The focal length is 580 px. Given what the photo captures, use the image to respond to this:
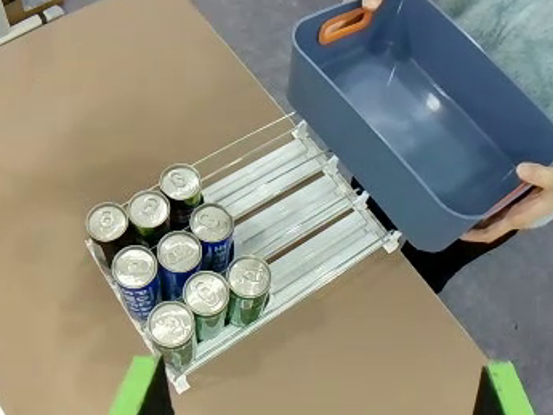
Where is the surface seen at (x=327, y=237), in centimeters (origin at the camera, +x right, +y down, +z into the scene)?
(7.4, 4.4, 83.0)

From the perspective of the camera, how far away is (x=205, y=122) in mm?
903

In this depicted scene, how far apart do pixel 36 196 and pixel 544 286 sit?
1686 millimetres

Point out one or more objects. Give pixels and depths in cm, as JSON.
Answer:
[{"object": "dark blue bin", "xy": [435, 127], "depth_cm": 67.6}]

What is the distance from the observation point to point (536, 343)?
1.754m

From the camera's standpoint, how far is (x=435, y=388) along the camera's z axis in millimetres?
748

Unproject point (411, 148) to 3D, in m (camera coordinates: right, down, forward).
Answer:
(0.157, -0.070, 0.660)

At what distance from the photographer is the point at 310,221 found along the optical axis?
2.755 feet

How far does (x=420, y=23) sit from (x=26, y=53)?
26.57 inches

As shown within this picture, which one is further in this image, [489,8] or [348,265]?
[348,265]

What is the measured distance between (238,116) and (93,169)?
24.3 centimetres

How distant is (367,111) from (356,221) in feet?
0.720

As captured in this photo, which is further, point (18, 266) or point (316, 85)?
point (18, 266)

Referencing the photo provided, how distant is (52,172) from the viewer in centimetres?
83.4

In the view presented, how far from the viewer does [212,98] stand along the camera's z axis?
92.5 cm

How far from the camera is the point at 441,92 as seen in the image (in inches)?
27.07

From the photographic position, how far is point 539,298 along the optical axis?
5.994ft

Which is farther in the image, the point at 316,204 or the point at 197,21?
the point at 197,21
